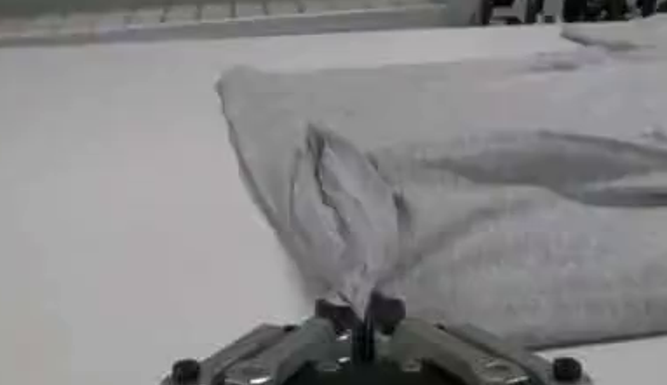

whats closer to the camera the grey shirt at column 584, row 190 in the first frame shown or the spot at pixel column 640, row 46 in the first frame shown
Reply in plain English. That would be the grey shirt at column 584, row 190 in the first frame shown.
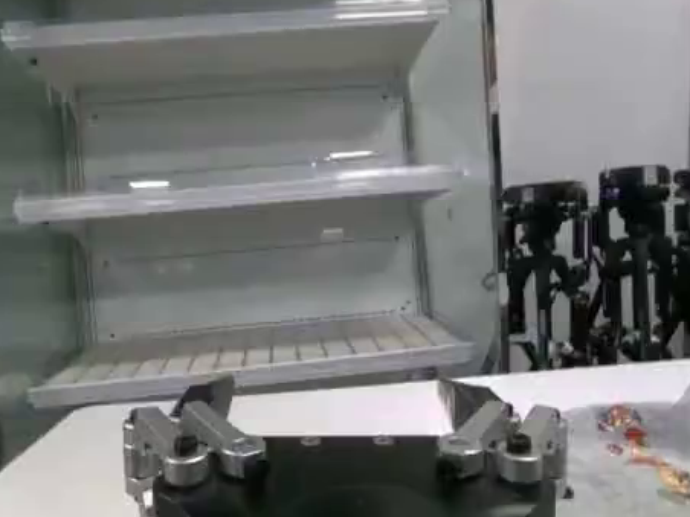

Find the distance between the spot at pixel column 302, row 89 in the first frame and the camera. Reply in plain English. Looks like 44.0 cm.
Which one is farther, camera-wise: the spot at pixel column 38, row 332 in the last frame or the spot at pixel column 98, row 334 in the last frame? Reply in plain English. It's the spot at pixel column 98, row 334 in the last frame.
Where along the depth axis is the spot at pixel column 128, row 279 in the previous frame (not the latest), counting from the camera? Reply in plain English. It's 25.3 cm away.
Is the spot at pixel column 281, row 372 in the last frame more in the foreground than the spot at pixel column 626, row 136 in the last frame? yes
